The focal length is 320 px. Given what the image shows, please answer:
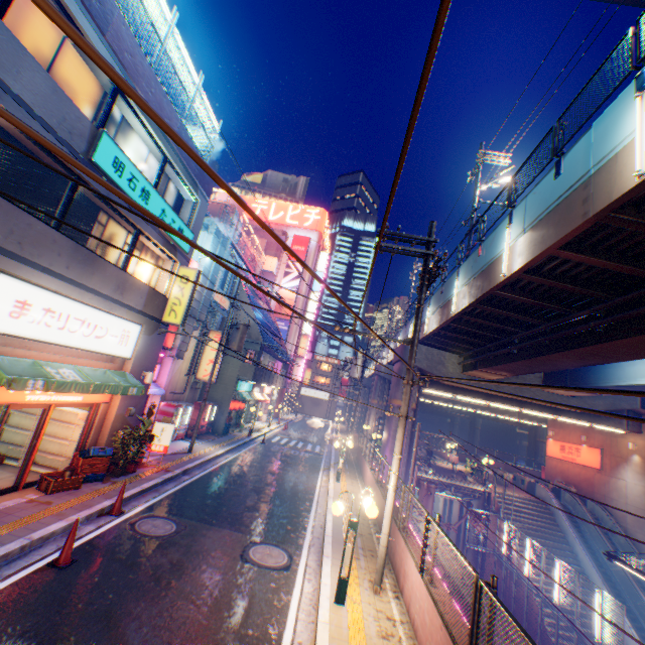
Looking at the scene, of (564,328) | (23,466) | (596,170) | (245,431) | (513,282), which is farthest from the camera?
(245,431)

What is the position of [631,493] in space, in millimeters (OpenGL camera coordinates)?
(21491, -11885, -22438)

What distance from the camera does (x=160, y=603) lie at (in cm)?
616

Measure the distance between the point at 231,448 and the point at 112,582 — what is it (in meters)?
13.8

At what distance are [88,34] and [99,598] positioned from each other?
12337 mm

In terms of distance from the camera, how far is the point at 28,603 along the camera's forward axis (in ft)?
18.0

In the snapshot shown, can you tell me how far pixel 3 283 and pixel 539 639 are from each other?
1058 inches

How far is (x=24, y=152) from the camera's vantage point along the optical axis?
9.86ft

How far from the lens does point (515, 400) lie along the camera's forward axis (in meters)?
23.5

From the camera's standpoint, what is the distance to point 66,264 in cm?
847

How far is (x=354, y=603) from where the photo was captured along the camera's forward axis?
280 inches

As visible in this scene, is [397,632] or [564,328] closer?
[397,632]

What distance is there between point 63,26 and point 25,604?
27.5 ft

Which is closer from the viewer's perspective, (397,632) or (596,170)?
(397,632)

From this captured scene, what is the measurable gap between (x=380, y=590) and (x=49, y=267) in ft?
37.0

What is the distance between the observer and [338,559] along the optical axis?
8875 mm

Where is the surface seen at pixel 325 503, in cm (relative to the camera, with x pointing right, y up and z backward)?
(11, -782, -1395)

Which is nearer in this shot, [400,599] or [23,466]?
[400,599]

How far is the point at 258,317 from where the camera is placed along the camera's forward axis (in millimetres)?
32844

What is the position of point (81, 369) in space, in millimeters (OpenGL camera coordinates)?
(-7075, -1374, -9453)

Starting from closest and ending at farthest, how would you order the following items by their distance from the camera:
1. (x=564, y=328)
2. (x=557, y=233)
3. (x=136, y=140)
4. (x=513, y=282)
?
(x=557, y=233)
(x=136, y=140)
(x=513, y=282)
(x=564, y=328)

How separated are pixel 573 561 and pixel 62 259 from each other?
1200 inches

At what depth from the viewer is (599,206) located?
707 cm
